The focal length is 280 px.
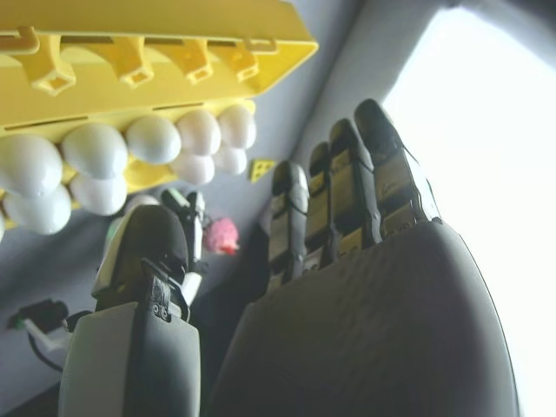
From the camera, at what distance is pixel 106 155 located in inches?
8.23

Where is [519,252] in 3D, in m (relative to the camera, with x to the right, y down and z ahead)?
(0.301, 0.042, 0.384)

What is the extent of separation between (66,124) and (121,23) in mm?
100

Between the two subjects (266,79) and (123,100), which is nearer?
(123,100)

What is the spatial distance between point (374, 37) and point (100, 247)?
0.44 metres

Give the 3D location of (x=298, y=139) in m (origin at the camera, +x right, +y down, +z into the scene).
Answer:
(0.002, -0.144, 0.502)

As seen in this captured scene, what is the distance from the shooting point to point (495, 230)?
391mm

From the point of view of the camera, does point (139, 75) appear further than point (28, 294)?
No

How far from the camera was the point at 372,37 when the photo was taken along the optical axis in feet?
1.18

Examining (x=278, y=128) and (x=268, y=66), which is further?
(x=278, y=128)

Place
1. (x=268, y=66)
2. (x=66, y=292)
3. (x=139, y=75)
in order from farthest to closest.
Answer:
(x=66, y=292) > (x=268, y=66) > (x=139, y=75)

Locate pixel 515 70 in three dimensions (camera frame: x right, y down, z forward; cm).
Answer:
(21.3, -14.7, 27.4)

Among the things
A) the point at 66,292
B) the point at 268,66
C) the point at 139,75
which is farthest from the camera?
the point at 66,292

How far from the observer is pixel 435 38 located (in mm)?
304

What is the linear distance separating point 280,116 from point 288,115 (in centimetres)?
2.1

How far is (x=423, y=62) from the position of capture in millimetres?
327

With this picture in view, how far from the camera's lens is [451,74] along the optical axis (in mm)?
314

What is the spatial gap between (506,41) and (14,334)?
68.3 cm

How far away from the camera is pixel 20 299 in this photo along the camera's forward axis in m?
0.34

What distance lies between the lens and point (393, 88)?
0.37 metres

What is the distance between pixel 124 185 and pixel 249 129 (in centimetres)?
13.0

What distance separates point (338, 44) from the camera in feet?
1.25

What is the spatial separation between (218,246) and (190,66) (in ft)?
1.21
